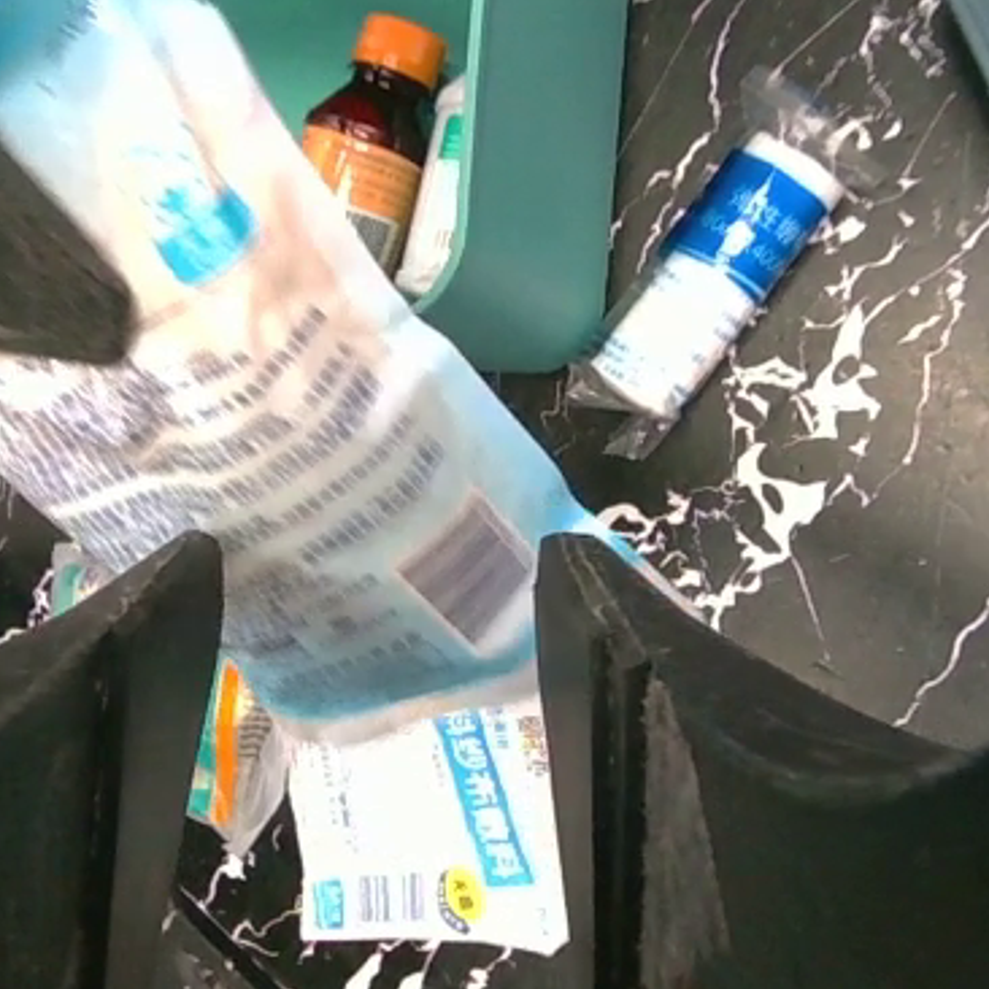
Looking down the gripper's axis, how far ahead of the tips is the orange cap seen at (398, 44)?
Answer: 228 mm or so.
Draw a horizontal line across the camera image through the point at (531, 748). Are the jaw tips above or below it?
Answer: In the camera image, the jaw tips are above the point at (531, 748).
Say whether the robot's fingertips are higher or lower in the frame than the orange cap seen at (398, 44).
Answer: In the frame, the robot's fingertips appear lower than the orange cap seen at (398, 44).
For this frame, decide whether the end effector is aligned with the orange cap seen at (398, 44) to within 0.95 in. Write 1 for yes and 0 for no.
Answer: 0
